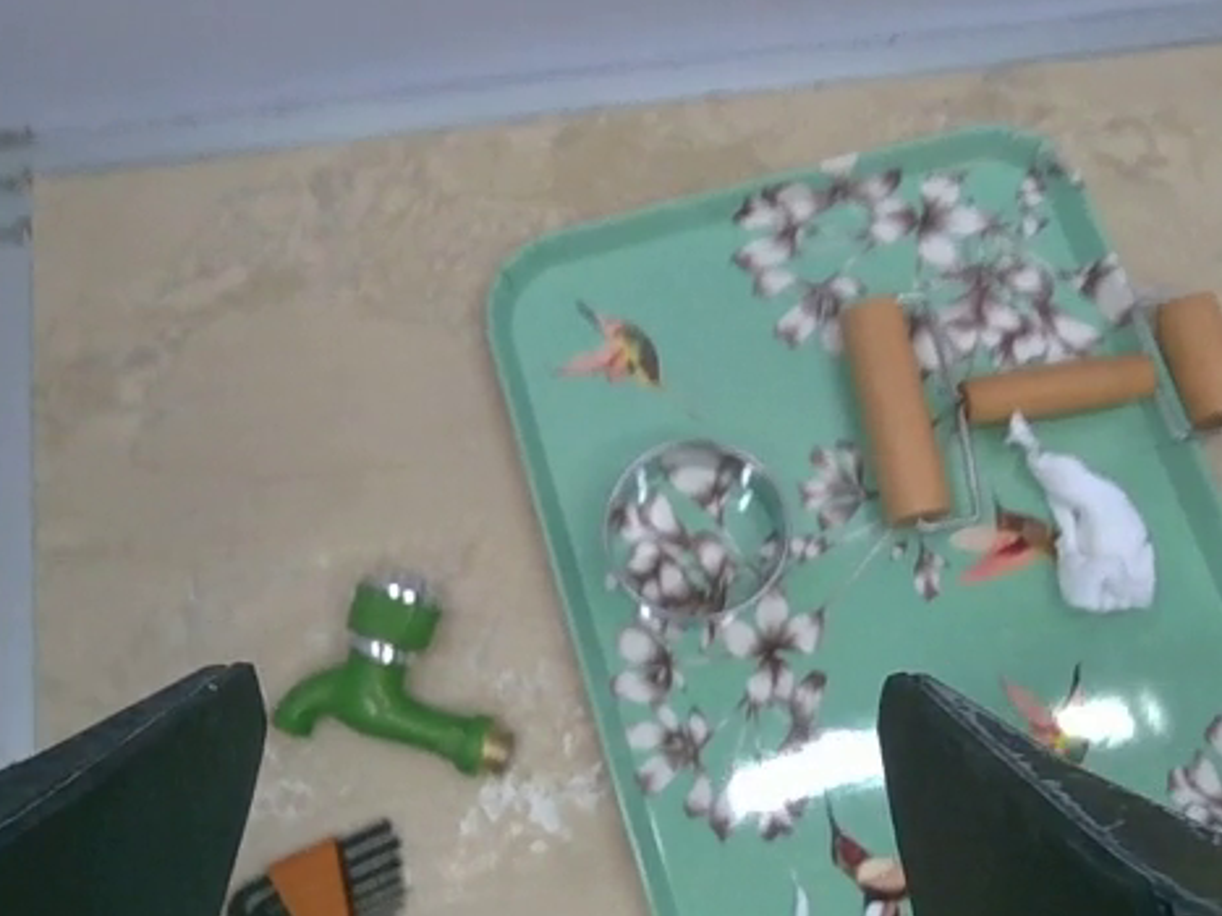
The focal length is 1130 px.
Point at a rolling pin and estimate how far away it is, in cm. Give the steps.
Position in the image: (875, 325)
Edges: (865, 299), (922, 522)
Size in the image = √((922 - 865)² + (522 - 299)²) = 230 px
Actual size ≈ 11.0 cm
Distance from the camera = focal length · actual size / size in the image = 1130 · 11.0 / 230 = 54.0 cm
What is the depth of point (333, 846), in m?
0.484
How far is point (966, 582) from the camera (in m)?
0.525
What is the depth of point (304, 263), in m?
0.565
